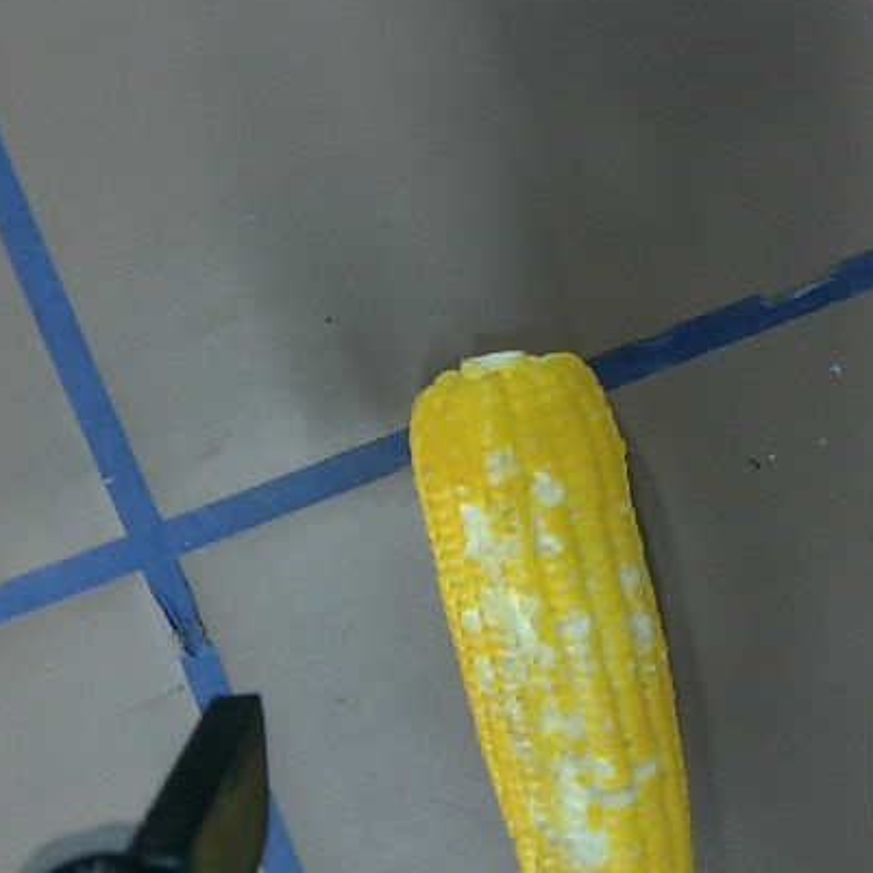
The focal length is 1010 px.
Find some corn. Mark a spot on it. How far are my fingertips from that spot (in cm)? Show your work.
Where the fingertips would meet: at (565, 716), depth ≈ 16.0 cm
Corn: at (547, 591), depth ≈ 22.5 cm
Ahead = object depth − fingertip depth = 22.5 − 16.0 = 6.5 cm
Right of the fingertips ≈ 0.1 cm
Down from the fingertips ≈ -0.5 cm
Straight-line distance = √(ahead² + right² + down²) = √(6.5² + 0.1² + (-0.5)²) = 6.5 cm
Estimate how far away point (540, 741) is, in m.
0.230
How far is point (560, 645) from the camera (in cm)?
22.6
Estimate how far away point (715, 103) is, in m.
0.266
